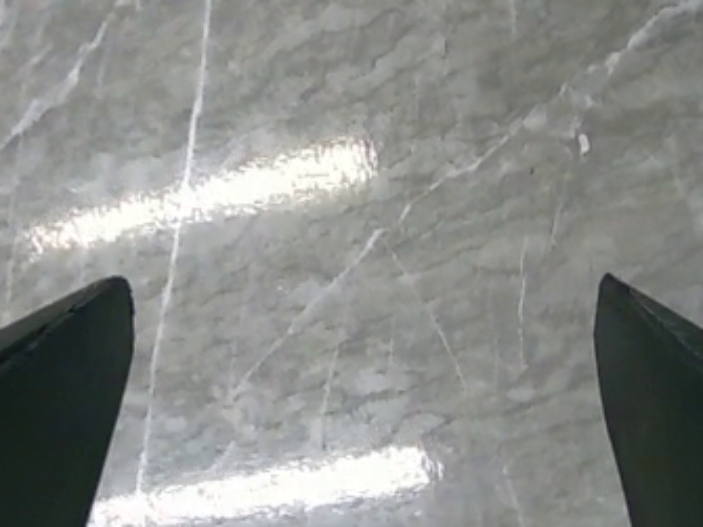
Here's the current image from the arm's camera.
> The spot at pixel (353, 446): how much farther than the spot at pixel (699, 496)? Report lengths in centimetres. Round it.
23 centimetres behind.
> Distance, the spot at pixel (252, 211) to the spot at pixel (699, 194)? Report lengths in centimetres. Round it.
Looks like 17 centimetres.
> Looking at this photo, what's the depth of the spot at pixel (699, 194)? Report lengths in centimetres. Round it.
I'd estimate 29 centimetres.
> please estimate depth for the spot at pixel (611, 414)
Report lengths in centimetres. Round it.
Maybe 14 centimetres.
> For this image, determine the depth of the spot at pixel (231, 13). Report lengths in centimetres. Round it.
Roughly 33 centimetres from the viewpoint.
